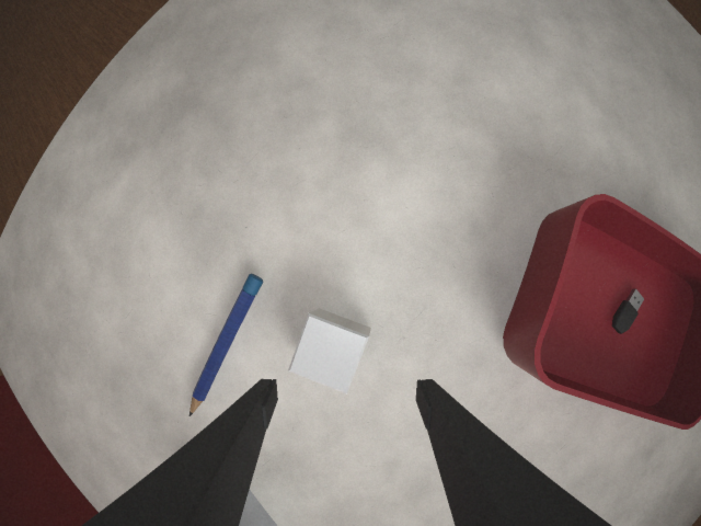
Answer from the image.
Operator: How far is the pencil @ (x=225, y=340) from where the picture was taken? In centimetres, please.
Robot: ~22.0 cm
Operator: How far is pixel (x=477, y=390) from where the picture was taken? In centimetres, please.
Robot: ~21.4 cm
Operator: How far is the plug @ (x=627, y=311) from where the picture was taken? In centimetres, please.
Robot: ~19.5 cm
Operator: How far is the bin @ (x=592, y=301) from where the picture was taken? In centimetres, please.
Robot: ~20.6 cm
